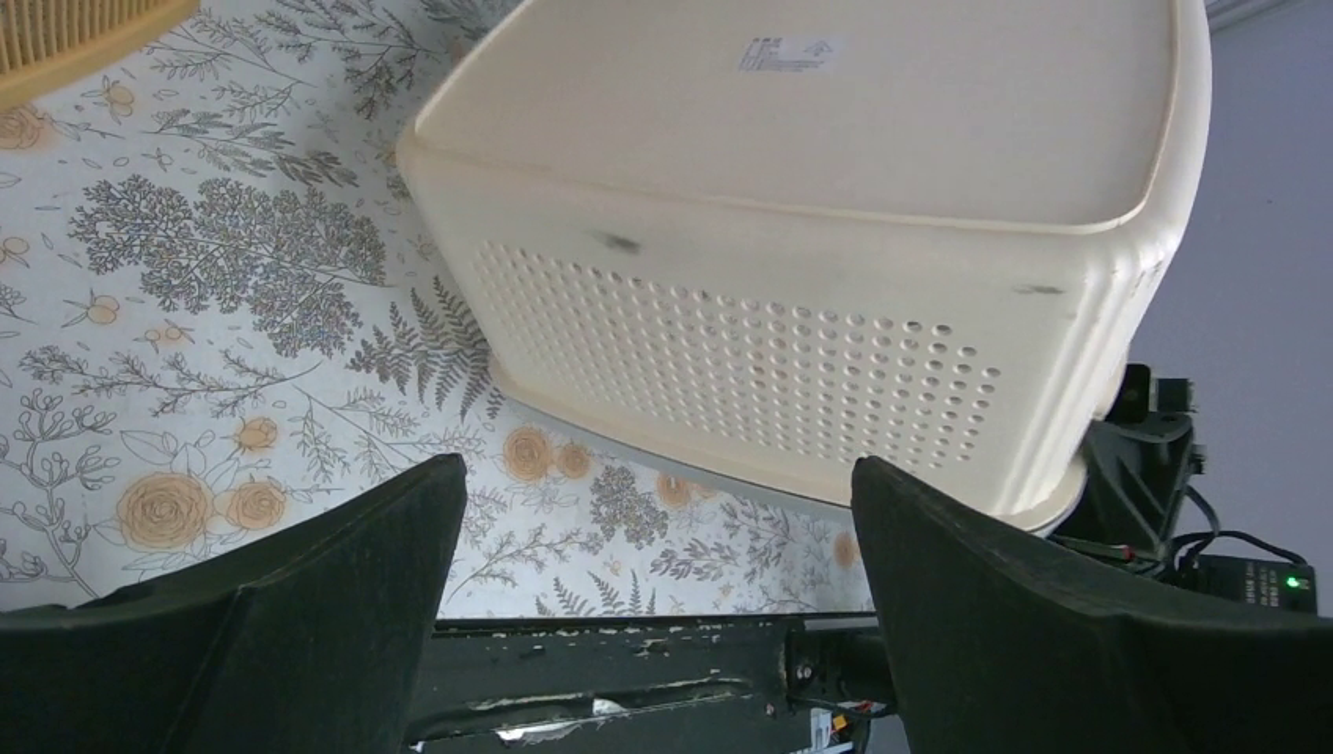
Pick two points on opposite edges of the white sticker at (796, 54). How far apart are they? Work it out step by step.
True size ≈ 4.2 cm
Edges: (744, 54), (838, 54)
Size in the image = 838 - 744 = 94 px
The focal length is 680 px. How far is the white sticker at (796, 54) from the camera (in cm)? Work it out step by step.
Depth = focal length * true size / size in the image = 680 * 4.2 / 94 = 30.4 cm
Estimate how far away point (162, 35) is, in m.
0.374
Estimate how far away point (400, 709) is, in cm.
11.7
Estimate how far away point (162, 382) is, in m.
0.349
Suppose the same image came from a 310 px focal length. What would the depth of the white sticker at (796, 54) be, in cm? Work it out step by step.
Depth = focal length * true size / size in the image = 310 * 4.2 / 94 = 13.9 cm
